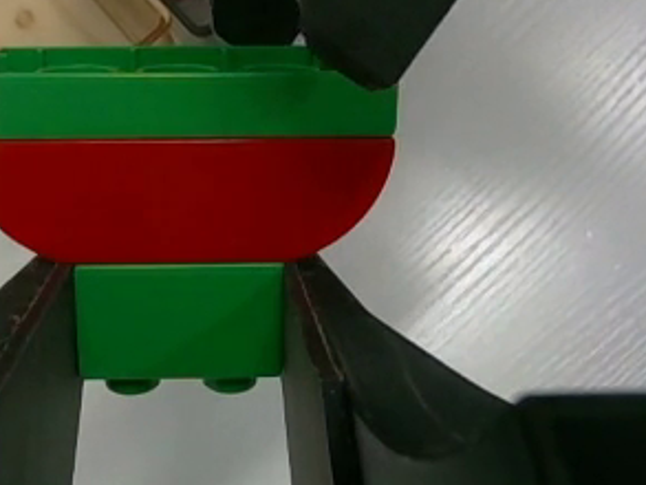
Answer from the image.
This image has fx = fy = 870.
Assess if point (550, 212) is at a larger distance from the camera than point (111, 201). True or false? Answer: true
Please give distance of point (111, 201) from point (404, 329). (in meters) Answer: 0.216 meters
What's the camera depth reading for point (106, 73) (meters)? Answer: 0.119 meters
